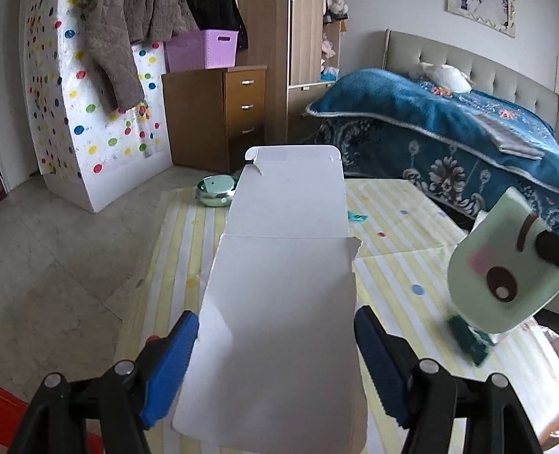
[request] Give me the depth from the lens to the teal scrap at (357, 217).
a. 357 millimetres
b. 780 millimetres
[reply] a.
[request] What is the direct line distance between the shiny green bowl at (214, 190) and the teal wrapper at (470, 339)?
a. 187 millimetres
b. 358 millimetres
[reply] b.
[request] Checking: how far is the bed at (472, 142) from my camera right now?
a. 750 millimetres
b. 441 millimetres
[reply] b.
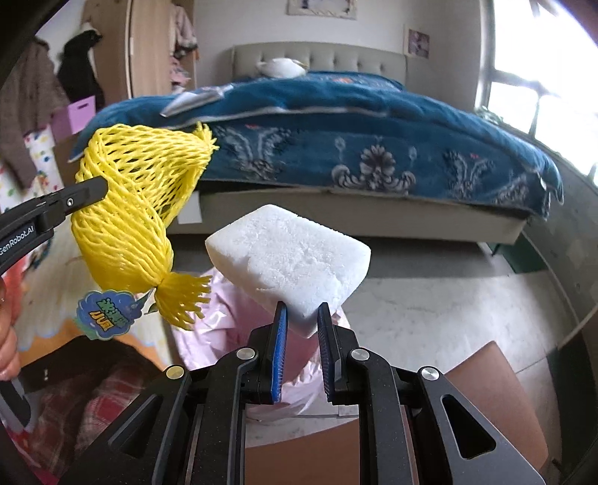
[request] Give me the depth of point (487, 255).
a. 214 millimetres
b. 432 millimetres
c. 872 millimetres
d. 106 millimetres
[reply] c.
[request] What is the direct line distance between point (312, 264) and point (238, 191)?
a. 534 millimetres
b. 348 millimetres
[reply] a.
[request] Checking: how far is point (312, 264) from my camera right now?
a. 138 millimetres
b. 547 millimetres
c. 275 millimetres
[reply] a.
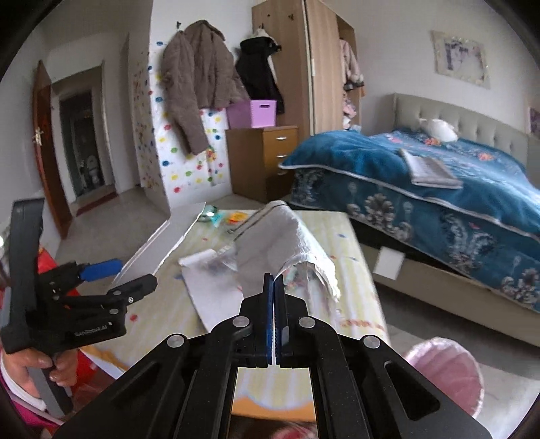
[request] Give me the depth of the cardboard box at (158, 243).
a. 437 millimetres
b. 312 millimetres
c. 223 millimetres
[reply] c.
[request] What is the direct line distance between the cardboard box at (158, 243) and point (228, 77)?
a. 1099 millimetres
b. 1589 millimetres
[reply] b.
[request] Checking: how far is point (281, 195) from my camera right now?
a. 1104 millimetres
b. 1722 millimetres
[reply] b.
